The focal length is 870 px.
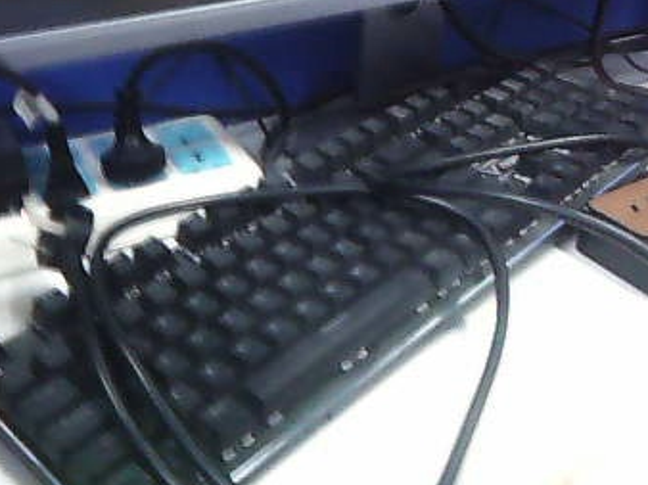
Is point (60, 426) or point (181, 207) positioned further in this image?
point (181, 207)

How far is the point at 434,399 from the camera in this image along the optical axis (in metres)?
0.402

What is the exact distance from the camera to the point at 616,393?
33.8 centimetres

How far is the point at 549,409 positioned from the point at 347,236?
0.415ft

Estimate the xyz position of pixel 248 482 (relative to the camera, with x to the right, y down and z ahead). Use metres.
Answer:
(-0.031, 0.097, 0.353)

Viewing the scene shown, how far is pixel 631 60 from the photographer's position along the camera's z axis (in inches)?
28.78

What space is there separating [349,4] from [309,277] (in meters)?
0.152

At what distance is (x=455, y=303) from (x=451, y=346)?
0.021m

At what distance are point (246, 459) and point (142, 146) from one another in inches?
8.73

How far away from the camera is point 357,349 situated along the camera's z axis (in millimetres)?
393

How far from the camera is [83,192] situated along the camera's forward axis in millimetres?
487

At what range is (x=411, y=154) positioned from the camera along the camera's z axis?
505 millimetres

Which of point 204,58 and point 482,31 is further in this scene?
point 482,31

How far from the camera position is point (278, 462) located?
14.56 inches

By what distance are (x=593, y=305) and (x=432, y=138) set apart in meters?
0.135

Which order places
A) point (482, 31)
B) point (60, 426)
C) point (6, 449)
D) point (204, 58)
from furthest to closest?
point (482, 31) > point (204, 58) > point (6, 449) > point (60, 426)

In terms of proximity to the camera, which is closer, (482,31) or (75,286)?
(75,286)

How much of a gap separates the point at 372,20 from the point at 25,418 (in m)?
0.355

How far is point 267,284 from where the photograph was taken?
413 mm

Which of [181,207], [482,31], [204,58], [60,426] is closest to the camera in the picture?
[60,426]

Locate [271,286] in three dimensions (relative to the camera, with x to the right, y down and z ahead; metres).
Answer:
(-0.025, 0.021, 0.414)

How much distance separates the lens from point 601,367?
1.392ft

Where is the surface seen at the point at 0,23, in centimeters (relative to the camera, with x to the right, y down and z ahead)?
(-14.7, -10.0, 39.0)
